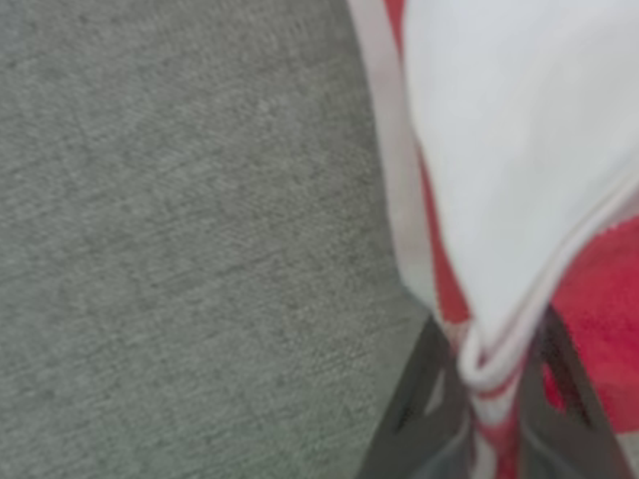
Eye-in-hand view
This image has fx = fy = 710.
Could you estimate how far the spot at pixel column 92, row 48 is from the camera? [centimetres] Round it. 13 centimetres
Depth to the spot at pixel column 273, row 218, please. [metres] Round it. 0.12 metres
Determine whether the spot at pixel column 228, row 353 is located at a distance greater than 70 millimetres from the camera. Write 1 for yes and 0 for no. 1
